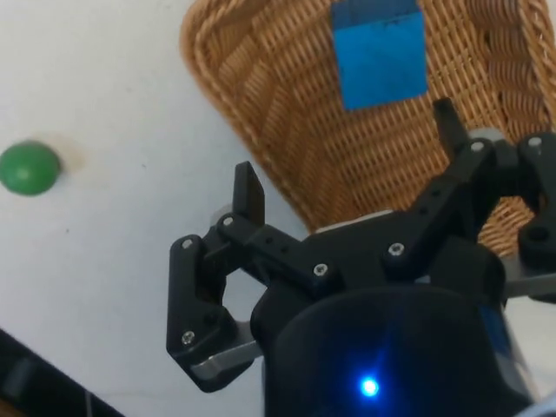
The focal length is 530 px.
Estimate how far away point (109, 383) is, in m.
0.661
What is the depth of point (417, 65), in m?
0.301
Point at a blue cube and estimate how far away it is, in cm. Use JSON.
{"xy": [379, 52], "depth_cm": 29.7}
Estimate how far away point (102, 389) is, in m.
0.671
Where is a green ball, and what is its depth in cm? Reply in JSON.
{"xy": [28, 168], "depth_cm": 40.7}
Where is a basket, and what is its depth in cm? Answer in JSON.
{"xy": [261, 104], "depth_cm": 35.0}
